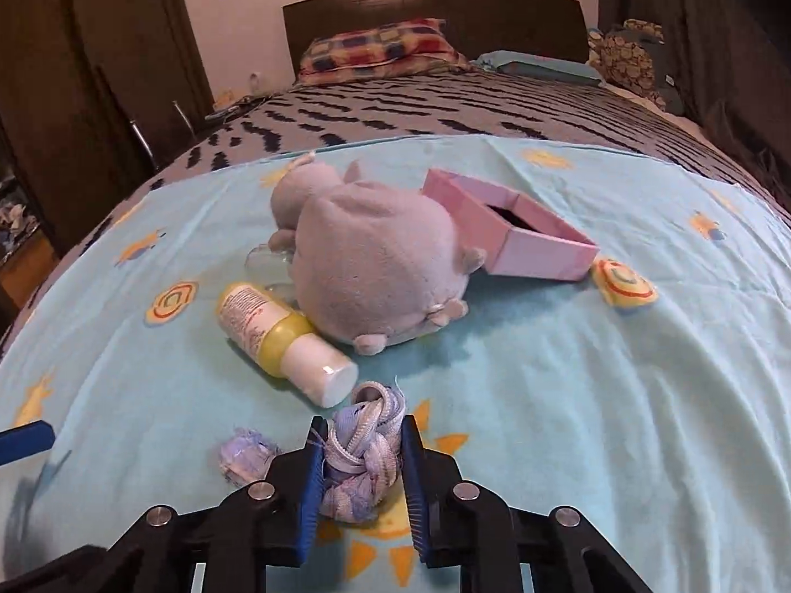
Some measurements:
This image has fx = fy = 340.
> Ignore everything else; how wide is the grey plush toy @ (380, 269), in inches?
Best guess: 2.7 inches.
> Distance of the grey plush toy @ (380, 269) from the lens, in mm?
Somewhere near 121 millimetres.
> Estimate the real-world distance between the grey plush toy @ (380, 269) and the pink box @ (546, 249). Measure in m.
~0.077 metres
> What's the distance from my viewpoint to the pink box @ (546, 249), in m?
0.130 metres or so.
